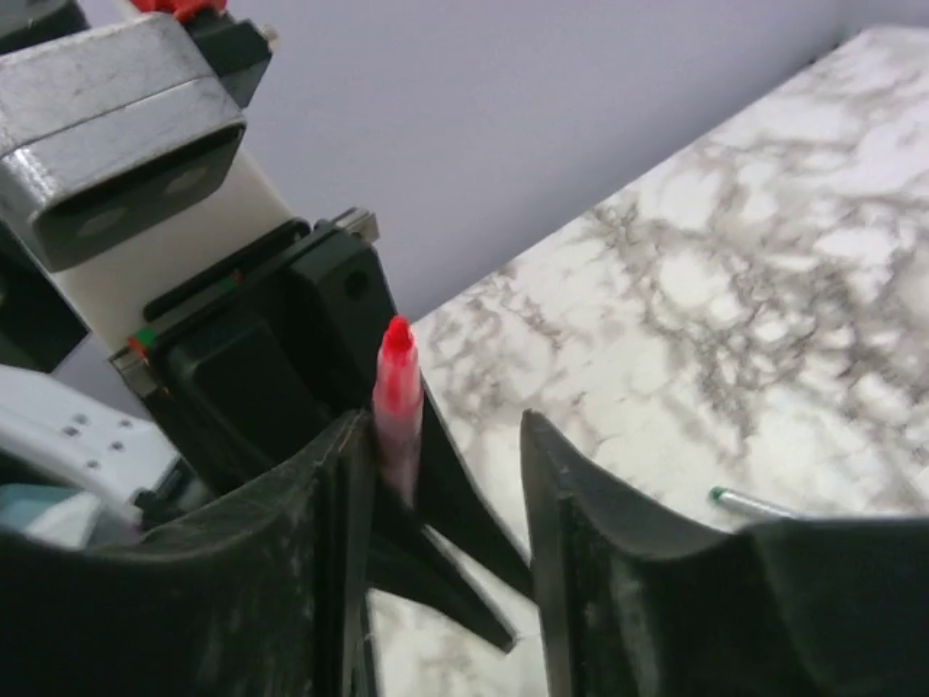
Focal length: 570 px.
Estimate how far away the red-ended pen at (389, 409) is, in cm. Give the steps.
True size: about 1.1 cm
Endpoints: (373, 409), (421, 411)
Size in the image = sqrt((421 - 373)^2 + (411 - 409)^2) = 48 px
Distance = focal length * true size / size in the image = 570 * 1.1 / 48 = 13.1 cm
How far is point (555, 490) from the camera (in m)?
0.096
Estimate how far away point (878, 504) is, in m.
0.301
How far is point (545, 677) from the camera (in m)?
0.328
